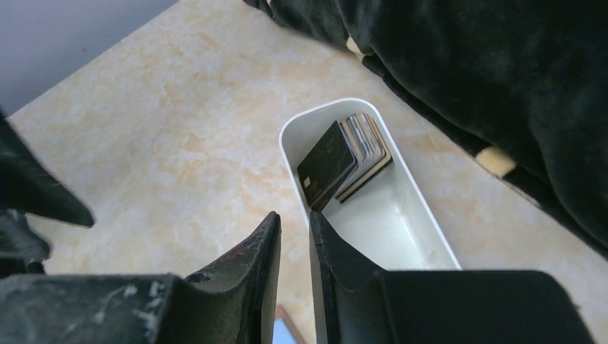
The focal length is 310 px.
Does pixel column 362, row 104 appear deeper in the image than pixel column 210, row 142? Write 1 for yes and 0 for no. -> 0
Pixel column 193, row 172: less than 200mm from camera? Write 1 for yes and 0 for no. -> 0
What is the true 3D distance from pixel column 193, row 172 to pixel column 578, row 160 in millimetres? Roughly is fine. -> 411mm
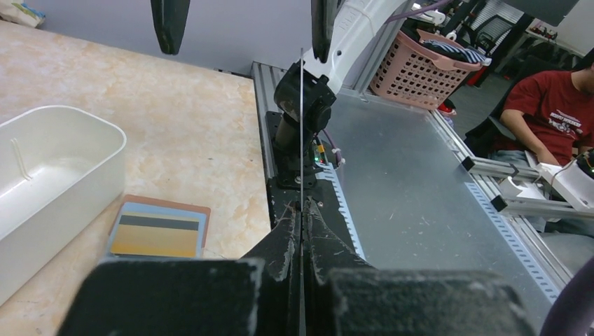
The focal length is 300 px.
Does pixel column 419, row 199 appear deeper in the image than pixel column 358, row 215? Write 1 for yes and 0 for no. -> 1
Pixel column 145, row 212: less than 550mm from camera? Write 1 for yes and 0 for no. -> 1
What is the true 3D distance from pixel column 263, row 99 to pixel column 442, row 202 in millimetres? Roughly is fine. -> 424mm
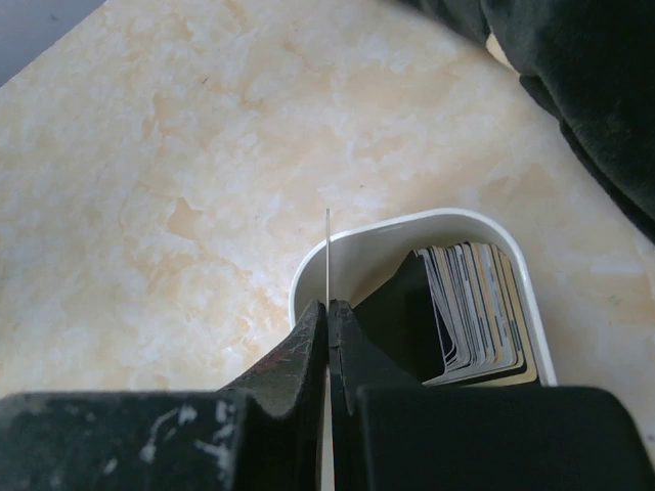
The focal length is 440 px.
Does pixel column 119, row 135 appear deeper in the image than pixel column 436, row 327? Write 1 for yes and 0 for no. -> 1
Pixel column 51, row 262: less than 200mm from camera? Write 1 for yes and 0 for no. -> 0
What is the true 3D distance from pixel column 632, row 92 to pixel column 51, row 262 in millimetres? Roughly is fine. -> 426mm
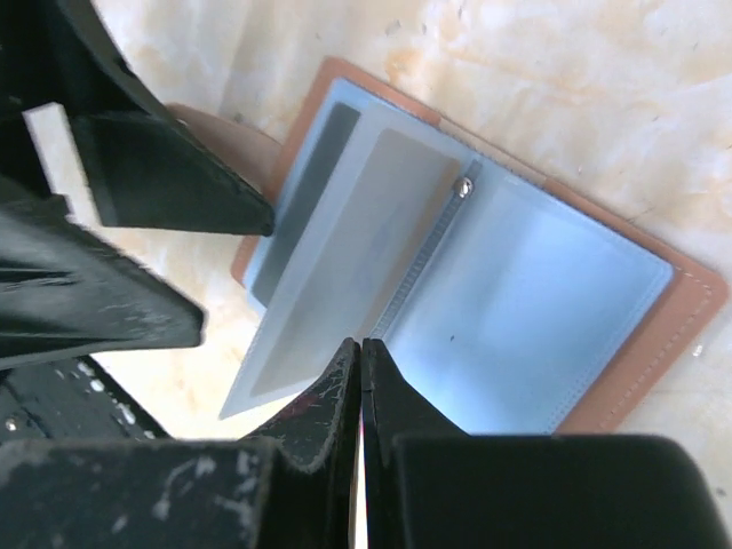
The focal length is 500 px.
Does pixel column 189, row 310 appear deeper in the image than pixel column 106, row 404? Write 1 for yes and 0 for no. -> 0
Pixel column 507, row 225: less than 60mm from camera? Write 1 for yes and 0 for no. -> 0
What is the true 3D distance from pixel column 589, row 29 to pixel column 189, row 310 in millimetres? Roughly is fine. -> 144mm
